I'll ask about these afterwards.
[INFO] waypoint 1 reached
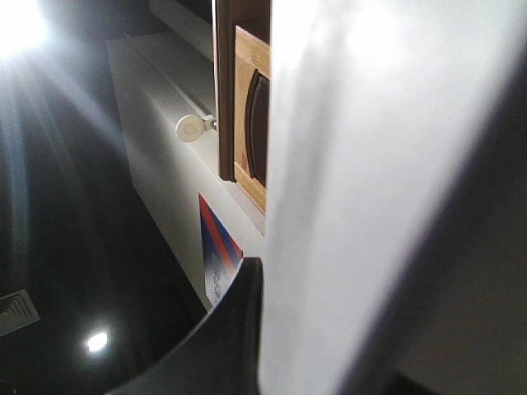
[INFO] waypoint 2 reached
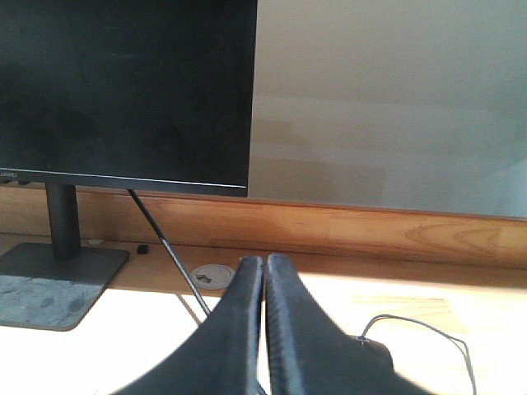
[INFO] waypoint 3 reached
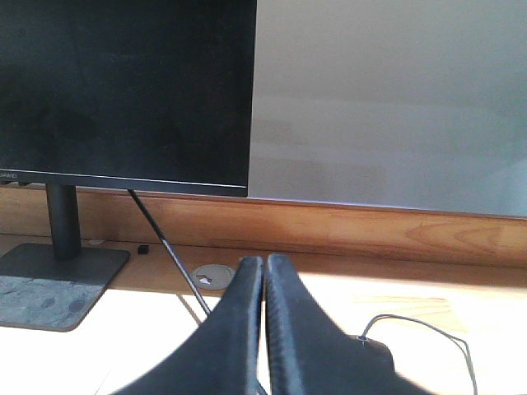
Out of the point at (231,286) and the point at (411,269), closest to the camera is the point at (231,286).
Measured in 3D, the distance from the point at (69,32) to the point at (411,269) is 550 mm.
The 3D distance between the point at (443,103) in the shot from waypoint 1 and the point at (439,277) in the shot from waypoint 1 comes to 28 mm.
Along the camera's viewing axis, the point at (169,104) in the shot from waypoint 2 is 426 mm out.
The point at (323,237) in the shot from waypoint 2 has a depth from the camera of 654 mm.
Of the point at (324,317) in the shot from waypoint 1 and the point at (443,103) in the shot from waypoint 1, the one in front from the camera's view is the point at (443,103) in the shot from waypoint 1.
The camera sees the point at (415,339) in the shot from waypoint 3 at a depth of 483 mm.
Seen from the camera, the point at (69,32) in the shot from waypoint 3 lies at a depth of 413 mm.
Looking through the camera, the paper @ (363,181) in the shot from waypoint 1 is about 55 mm away.
